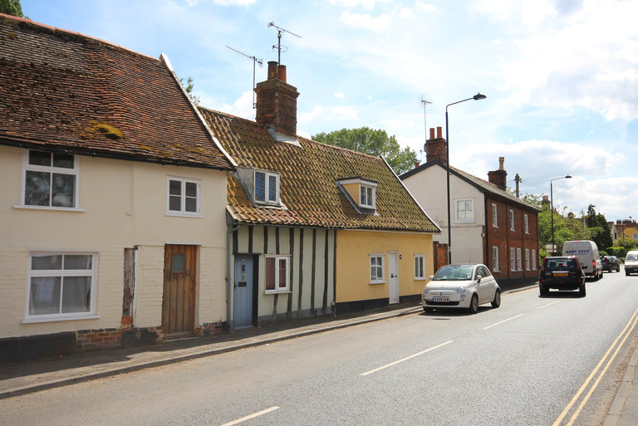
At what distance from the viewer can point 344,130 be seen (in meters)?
54.4

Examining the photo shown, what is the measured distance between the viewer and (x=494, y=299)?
18.6 m

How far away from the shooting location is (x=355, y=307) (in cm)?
1764

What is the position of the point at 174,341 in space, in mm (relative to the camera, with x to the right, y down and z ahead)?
(-3487, 3116, 11491)

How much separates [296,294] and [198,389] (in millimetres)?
7905

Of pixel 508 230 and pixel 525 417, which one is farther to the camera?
pixel 508 230

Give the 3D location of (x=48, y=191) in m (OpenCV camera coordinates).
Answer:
(-5.74, -0.46, 10.06)

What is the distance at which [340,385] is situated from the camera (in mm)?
7293

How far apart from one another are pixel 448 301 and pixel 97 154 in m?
11.9

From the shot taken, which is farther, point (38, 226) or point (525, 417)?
point (38, 226)

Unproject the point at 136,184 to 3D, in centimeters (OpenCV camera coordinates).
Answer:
(-430, -67, 1119)

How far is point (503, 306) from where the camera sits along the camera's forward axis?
18.9 m

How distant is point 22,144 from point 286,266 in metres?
7.87

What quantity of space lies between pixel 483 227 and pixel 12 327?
26160 millimetres

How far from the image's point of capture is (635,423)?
540 cm

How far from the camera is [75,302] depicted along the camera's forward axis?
1026 centimetres

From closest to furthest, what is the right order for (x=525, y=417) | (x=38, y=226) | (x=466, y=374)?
1. (x=525, y=417)
2. (x=466, y=374)
3. (x=38, y=226)

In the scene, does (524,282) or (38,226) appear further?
(524,282)

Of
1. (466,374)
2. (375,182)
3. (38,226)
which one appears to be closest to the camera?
(466,374)

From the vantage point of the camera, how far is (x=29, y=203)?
9.84 metres

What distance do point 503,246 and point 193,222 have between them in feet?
85.3

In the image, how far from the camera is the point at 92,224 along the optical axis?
34.5 ft

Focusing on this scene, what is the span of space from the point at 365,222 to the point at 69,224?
1050 cm
